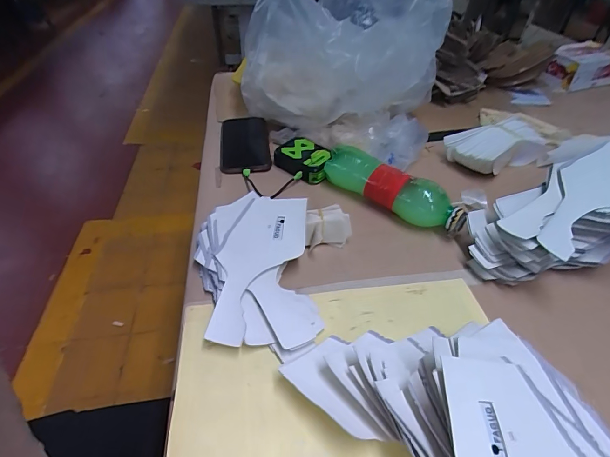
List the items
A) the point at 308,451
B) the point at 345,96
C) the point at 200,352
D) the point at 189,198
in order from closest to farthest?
1. the point at 308,451
2. the point at 200,352
3. the point at 345,96
4. the point at 189,198

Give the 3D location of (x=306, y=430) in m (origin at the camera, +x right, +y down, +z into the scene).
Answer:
(0.001, 0.167, 0.296)

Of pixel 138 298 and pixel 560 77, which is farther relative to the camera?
pixel 138 298

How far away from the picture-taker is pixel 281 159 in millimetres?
566

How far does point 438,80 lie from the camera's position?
0.698 metres

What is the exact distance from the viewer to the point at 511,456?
0.762ft

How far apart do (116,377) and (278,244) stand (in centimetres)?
93.2

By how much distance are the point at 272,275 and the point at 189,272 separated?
4.02 inches

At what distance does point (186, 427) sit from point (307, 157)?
392mm

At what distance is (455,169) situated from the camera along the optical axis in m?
0.595

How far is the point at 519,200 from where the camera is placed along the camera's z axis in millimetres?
400

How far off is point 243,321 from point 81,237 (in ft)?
4.410

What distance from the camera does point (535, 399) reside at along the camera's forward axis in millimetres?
258

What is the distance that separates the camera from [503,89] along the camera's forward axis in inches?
30.91

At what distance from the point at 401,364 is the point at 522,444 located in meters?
0.100

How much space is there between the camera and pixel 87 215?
159.8cm

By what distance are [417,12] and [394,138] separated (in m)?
0.164

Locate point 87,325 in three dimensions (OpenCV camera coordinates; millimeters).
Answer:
(-709, 315, 1164)

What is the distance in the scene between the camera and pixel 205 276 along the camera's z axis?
40.4 cm

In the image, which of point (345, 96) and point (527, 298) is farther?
point (345, 96)

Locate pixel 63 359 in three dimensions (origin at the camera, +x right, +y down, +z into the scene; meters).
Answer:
(-0.731, 0.397, 1.083)

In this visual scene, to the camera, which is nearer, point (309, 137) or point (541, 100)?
point (309, 137)

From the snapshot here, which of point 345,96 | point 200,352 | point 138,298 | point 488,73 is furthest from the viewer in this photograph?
point 138,298
